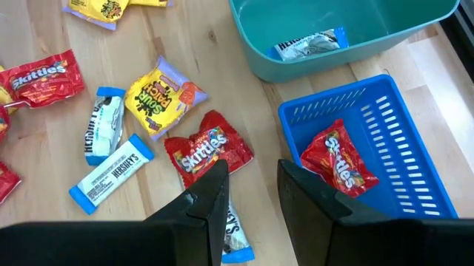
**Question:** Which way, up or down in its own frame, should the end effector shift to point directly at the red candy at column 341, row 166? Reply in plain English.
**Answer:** In the end effector's frame, the vertical direction toward the red candy at column 341, row 166 is down.

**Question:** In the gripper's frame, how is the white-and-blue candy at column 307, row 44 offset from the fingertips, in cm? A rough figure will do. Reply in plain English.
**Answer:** The TCP reaches the white-and-blue candy at column 307, row 44 after a tool-frame translation of 7 centimetres to the right, 5 centimetres up and 19 centimetres forward.

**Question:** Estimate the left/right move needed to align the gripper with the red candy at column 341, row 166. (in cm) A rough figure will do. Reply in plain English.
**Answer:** The sideways correction needed to align the end effector with the red candy at column 341, row 166 is 10 centimetres to the right.

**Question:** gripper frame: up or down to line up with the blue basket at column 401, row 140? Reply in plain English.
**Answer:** In the tool frame, pointing straight at the blue basket at column 401, row 140 requires the gripper to move down.

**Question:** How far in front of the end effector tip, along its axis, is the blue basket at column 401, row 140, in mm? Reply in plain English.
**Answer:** Measured along the approach axis, the fingertips are short of the blue basket at column 401, row 140 by 114 millimetres.

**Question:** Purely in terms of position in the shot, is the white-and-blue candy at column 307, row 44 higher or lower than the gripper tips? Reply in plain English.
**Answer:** In the shot, the white-and-blue candy at column 307, row 44 appears higher than the gripper tips.

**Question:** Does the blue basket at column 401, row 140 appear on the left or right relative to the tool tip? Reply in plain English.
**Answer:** Relative to my fingers, the blue basket at column 401, row 140 is on my right.

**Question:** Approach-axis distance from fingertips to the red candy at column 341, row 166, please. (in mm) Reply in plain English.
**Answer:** For the fingertips to be even with the red candy at column 341, row 166, the arm must advance 125 millimetres.

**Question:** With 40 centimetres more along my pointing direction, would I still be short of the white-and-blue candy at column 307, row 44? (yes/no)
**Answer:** No.

